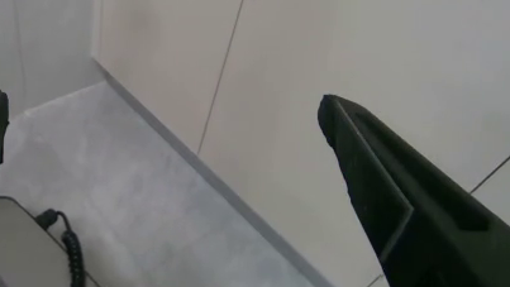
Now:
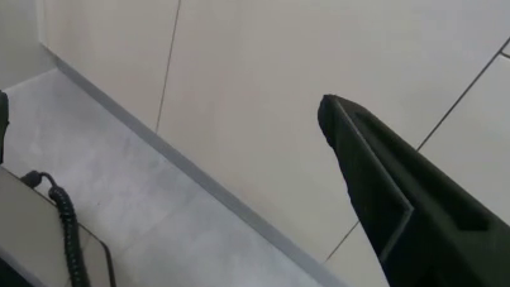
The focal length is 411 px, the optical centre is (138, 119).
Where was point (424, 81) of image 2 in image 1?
[465, 144]
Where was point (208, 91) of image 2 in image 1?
[251, 124]
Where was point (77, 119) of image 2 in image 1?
[122, 133]
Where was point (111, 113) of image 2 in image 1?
[155, 130]
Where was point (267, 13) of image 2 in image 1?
[316, 61]
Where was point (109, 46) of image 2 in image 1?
[159, 69]
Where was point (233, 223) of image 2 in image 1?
[265, 249]
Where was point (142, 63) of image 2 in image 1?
[189, 90]
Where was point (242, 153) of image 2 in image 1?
[280, 186]
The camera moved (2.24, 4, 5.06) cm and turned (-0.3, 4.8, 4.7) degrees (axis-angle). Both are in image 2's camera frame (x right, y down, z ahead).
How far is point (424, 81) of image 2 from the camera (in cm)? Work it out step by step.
Match in image 1: (465, 144)
Lens distortion: small
Corrected for the turn = (465, 144) rotated by (0.3, -4.8, -4.7) degrees = (413, 117)
Parallax in y = 117 - 81 = 36 px
Pixels from centre = 117 - 119 = -2 px
Depth = (focal length * move down - pixels from centre * move ahead) / parallax = (411 * 4 - (-2) * 5.06) / 36 = (1644 - (-10.12)) / 36 = 1654.12 / 36 = 45.9 cm
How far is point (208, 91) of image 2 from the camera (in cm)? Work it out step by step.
Match in image 1: (251, 124)
Lens distortion: small
Corrected for the turn = (251, 124) rotated by (0.3, -4.8, -4.7) degrees = (215, 114)
Parallax in y = 114 - 91 = 23 px
Pixels from centre = 114 - 119 = -5 px
Depth = (focal length * move down - pixels from centre * move ahead) / parallax = (411 * 4 - (-5) * 5.06) / 23 = (1644 - (-25.3)) / 23 = 1669.3 / 23 = 72.6 cm
